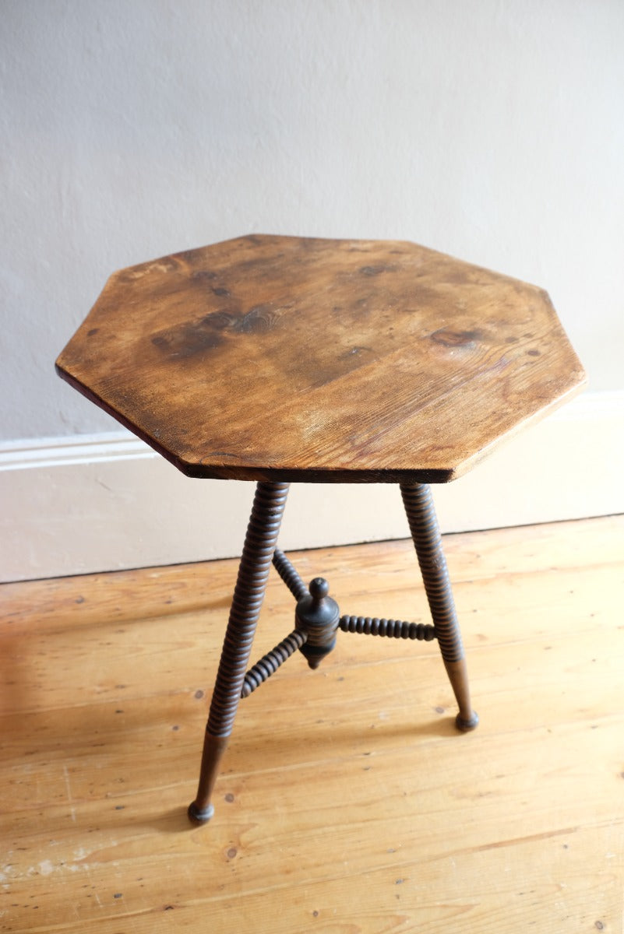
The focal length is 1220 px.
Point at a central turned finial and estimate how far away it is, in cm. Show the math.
Position in the image: (317, 621)
Endpoints: (315, 667), (319, 577)
Span in the image = sqrt((319 - 315)**2 + (667 - 577)**2) = 90 px
Actual span ~ 11.2 cm
Depth = focal length * actual span / span in the image = 1220 * 11.2 / 90 = 151.8 cm
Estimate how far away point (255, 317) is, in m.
1.361
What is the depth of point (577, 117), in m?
1.703
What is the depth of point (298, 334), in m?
1.329
